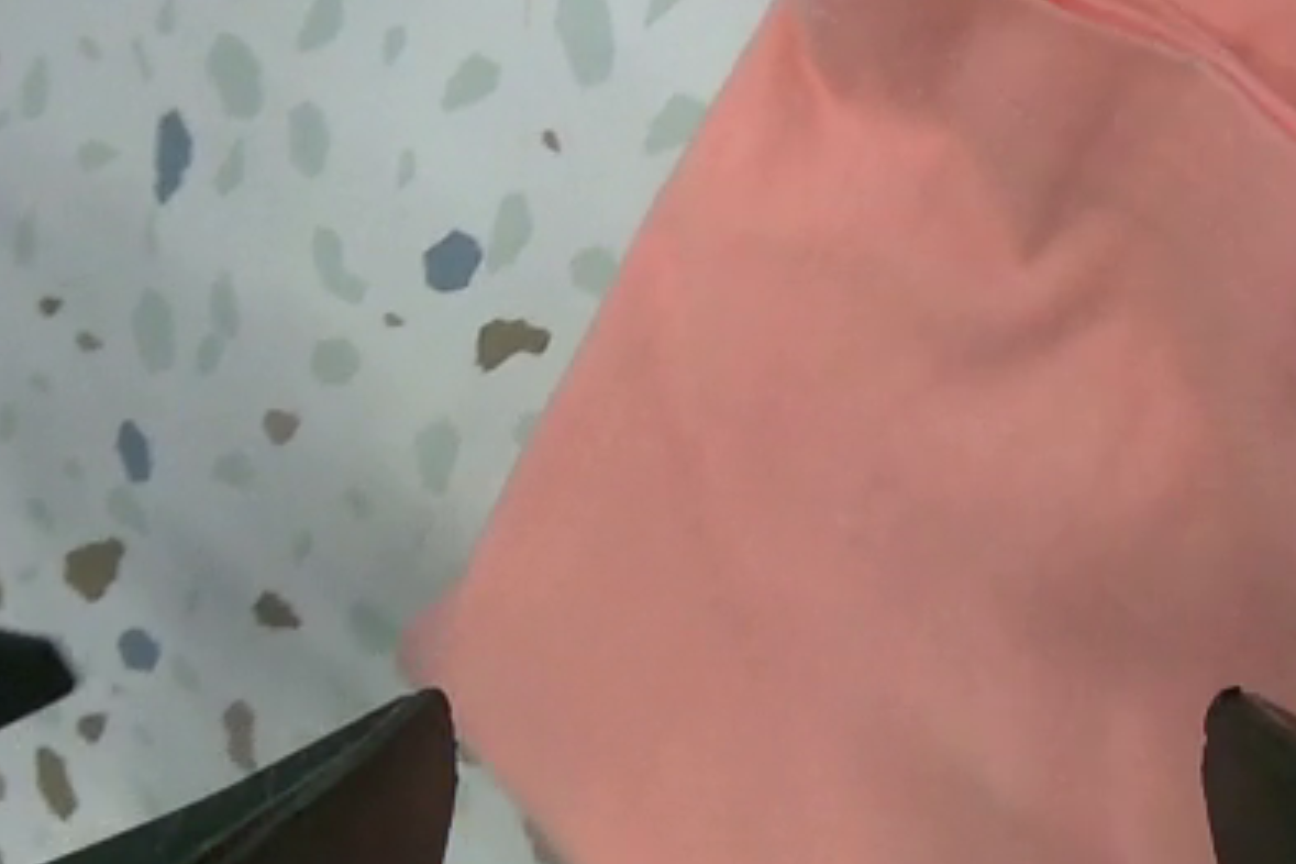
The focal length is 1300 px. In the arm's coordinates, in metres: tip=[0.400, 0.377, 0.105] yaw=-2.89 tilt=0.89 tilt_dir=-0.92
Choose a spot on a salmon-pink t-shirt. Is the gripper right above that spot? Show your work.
Salmon-pink t-shirt: at (1261, 222)
Spot straight below the gripper: (1023, 646)
Error right in the image ~ 0.036 m
Error up in the image ~ 0.067 m
Image right, in the arm's axes = (cos(yaw), sin(yaw)) = (cos(-2.89), sin(-2.89)) = (-0.969, -0.249)
Image up, in the arm's axes = (-sin(yaw), cos(yaw)) = (0.249, -0.969)
Move = error right * image right + error up * image up = 0.036 * (-0.969, -0.249) + 0.067 * (0.249, -0.969) = (-0.018, -0.074) m
New position = tip + move = (0.400, 0.377) + (-0.018, -0.074) = (0.382, 0.303) m
Length of the move = sqrt((-0.018)**2 + (-0.074)**2) = 0.076 m
Lined up (within 0.02 m)? 0.076 >= 0.02, so no
